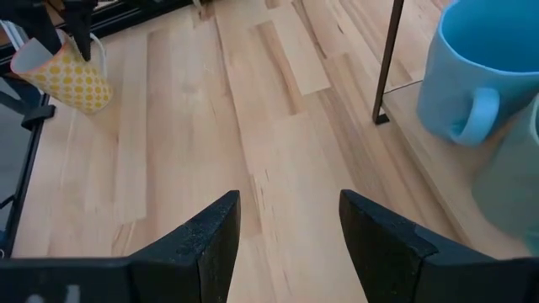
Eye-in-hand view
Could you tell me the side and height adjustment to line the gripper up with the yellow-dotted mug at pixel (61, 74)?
left by 300 mm, then up by 27 mm
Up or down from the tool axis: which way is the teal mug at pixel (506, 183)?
down
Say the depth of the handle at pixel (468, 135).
179 mm
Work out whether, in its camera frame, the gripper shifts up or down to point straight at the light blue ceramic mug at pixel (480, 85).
up
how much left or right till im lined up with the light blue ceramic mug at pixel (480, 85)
right by 129 mm
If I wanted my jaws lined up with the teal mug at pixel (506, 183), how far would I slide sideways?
right by 144 mm
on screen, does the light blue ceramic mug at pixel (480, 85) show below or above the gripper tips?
above
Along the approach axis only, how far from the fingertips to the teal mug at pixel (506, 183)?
61 mm
